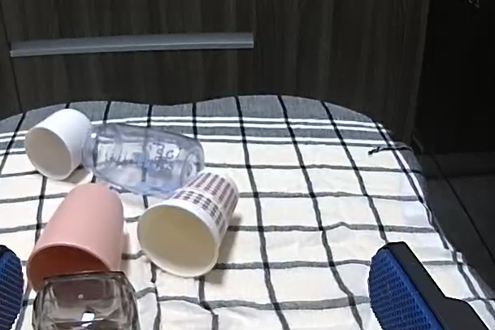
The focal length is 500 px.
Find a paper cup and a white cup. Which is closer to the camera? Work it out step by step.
Paper cup: pixel (180, 232), depth ≈ 41.1 cm
White cup: pixel (54, 145), depth ≈ 54.1 cm
Comparison: 41.1 < 54.1
Closer to the camera: paper cup
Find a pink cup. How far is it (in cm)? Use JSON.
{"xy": [81, 236], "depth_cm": 37.0}
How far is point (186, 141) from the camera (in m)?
0.503
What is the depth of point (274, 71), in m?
1.163
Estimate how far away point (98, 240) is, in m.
0.378
